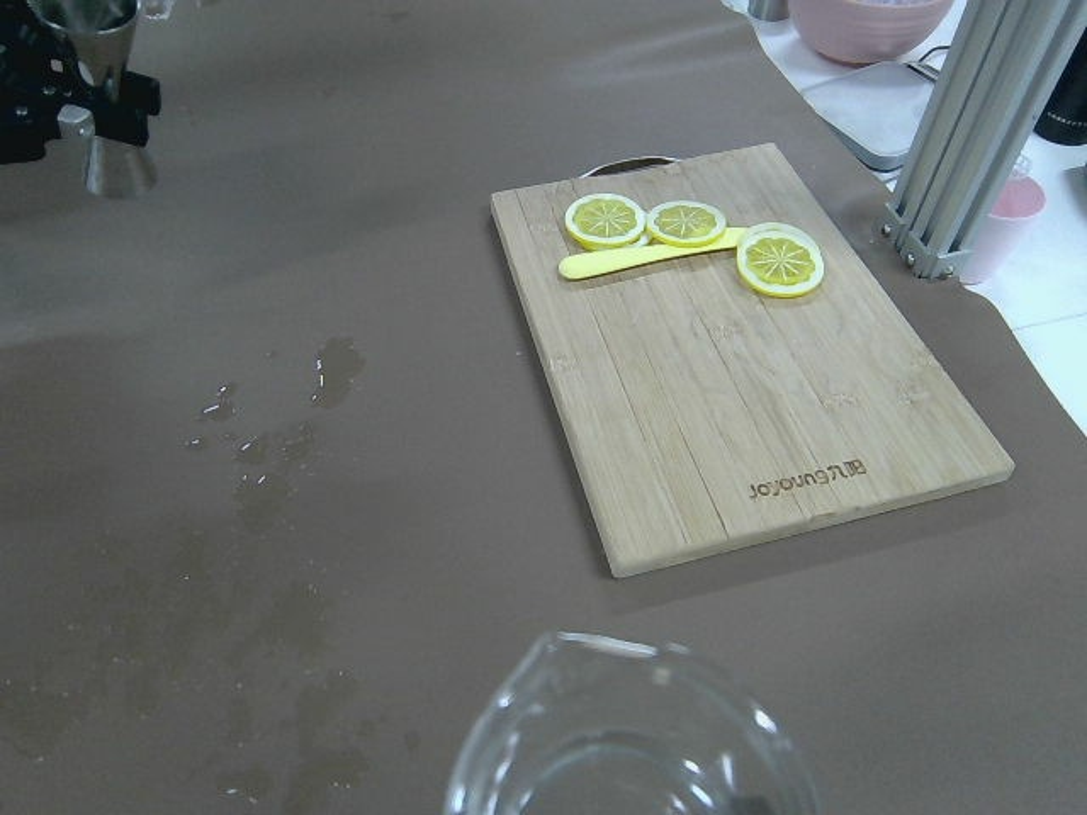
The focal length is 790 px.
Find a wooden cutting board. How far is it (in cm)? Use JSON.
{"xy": [734, 416], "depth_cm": 47.1}
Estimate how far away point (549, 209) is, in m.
0.596
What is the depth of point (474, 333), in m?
0.543
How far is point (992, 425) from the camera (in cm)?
47.8
